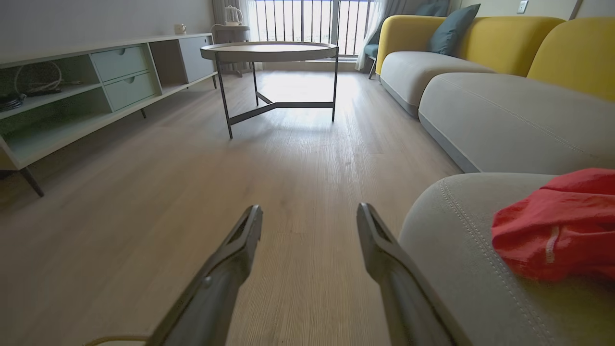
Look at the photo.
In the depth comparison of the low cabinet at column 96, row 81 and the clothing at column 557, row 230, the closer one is the clothing.
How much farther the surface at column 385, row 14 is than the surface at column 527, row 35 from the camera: 164.3cm.
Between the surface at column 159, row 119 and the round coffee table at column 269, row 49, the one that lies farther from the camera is the surface at column 159, row 119.
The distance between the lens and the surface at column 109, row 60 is 122.4cm.
